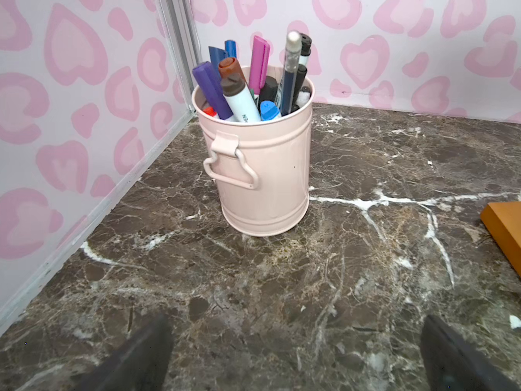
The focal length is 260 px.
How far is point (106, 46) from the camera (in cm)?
31.4
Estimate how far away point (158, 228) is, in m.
0.252
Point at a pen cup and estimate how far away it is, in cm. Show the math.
Pixel: (257, 162)
Opposite edges: (204, 164), (309, 154)
Span in the image = √((309 − 204)² + (164 − 154)²) = 105 px
Real span ≈ 8.4 cm
Distance from the camera = focal length × real span / span in the image = 260 × 8.4 / 105 = 20.8 cm
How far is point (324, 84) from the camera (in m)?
0.442
